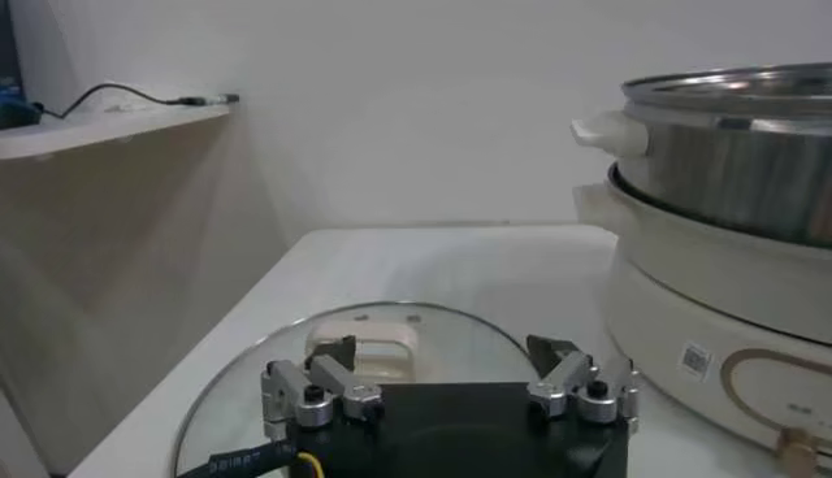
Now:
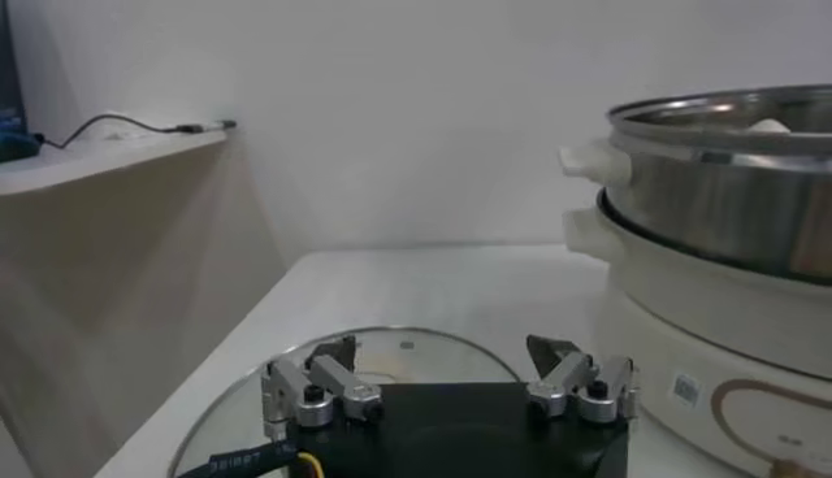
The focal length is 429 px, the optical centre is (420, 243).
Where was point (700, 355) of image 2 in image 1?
[710, 325]
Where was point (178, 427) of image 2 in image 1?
[185, 396]
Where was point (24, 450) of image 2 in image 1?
[26, 424]
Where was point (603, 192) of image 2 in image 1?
[615, 167]
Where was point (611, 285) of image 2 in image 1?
[620, 259]
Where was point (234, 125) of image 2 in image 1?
[237, 99]
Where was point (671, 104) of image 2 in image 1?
[688, 80]
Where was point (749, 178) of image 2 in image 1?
[768, 144]
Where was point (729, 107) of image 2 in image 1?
[745, 84]
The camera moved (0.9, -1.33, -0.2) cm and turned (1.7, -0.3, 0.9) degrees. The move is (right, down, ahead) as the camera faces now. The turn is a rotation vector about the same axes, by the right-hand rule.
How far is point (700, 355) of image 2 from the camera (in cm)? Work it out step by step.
Same point in image 1: (710, 325)
Lens distortion: small
With the camera's turn undone = (710, 325) rotated by (-1.7, 0.3, -0.9) degrees = (716, 334)
Shift in y = 334 - 355 = -21 px
Pixels from centre = 334 - 243 = 91 px
Depth = (focal length × move down - pixels from centre × move ahead) / shift = (429 × (-1.33) - 91 × (-0.2)) / (-21) = (-570.57 - (-18.2)) / (-21) = -552.37 / (-21) = 26.3 cm
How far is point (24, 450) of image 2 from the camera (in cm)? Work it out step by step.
Same point in image 1: (26, 424)
Lens distortion: small
With the camera's turn undone = (26, 424) rotated by (-1.7, 0.3, -0.9) degrees = (28, 445)
Shift in y = 445 - 450 = -5 px, too small to triangulate
Depth by eye ≈ 103.1 cm
